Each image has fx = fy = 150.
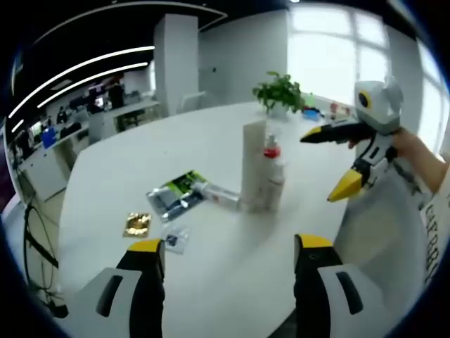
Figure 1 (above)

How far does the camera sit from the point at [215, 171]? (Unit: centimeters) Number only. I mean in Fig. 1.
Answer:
44.2
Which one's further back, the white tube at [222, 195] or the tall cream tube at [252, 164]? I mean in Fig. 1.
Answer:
white tube
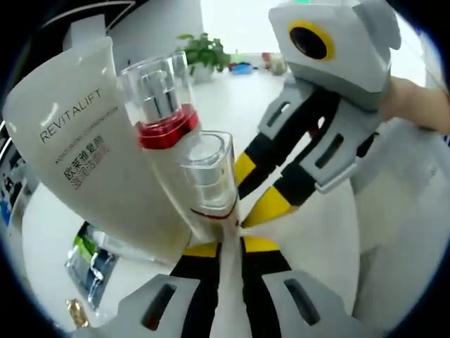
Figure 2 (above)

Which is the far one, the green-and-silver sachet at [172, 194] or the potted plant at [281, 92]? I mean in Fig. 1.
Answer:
potted plant
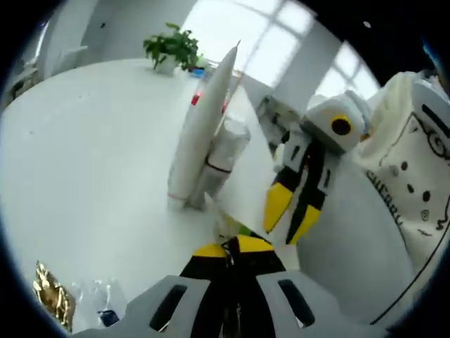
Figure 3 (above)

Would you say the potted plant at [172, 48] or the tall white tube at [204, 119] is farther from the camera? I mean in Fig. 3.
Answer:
potted plant
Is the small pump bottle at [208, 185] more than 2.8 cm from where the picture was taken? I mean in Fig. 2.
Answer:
Yes
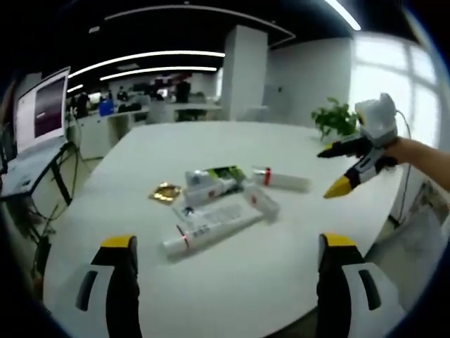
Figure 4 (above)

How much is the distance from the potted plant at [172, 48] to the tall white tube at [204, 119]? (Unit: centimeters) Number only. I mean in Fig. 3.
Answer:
83.8
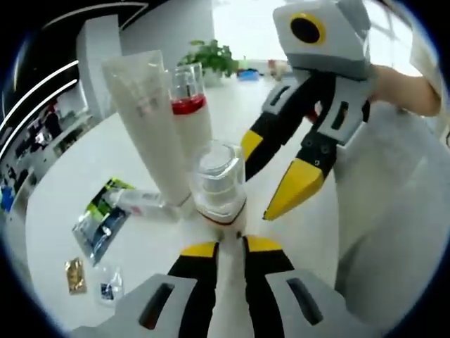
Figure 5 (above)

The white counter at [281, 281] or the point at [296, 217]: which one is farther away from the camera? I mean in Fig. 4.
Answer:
point at [296, 217]
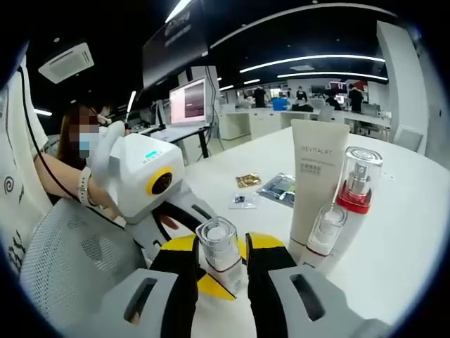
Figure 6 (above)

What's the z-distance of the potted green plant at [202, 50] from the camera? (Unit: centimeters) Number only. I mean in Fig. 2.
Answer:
61.0
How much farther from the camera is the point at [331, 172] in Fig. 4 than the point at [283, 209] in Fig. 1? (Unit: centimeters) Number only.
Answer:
18.3
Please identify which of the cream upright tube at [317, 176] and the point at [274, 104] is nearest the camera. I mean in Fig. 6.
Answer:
cream upright tube at [317, 176]
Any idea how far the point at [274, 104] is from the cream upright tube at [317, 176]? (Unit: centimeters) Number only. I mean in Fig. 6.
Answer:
285.2
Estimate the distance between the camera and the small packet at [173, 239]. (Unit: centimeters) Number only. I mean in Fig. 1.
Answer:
25.1
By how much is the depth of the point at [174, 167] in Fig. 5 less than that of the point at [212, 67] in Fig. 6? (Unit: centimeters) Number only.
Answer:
388.7
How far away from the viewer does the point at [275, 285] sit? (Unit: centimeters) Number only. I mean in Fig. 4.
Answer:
15.7
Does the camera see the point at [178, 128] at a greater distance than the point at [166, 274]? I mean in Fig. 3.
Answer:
Yes
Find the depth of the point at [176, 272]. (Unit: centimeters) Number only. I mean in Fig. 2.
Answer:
6.2
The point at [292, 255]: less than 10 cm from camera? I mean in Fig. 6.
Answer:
No
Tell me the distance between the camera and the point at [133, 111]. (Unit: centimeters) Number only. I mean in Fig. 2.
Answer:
6.3
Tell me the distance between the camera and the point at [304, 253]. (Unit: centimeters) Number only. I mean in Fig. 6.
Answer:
12.0
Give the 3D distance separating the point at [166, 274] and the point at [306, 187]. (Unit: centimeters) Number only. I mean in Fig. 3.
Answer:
19.2
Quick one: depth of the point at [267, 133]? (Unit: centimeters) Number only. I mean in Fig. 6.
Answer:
274.0
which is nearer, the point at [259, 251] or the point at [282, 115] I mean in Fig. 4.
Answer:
point at [259, 251]
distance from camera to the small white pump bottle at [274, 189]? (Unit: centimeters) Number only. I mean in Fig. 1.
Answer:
27.2
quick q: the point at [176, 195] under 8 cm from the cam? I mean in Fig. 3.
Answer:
No
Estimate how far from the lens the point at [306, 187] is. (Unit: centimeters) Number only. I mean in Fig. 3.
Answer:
17.4
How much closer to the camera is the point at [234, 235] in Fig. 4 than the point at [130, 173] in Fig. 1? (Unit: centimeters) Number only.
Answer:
18.7
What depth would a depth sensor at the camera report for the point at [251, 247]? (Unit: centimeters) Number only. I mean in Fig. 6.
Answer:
8.6
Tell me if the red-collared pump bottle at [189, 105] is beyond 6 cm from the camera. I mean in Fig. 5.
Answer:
Yes
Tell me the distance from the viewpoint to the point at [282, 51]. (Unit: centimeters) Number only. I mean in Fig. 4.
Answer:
266.3
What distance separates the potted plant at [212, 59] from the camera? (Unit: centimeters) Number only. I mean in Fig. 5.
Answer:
69.9
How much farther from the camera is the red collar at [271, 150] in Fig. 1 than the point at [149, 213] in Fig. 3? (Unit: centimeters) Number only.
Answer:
11.1
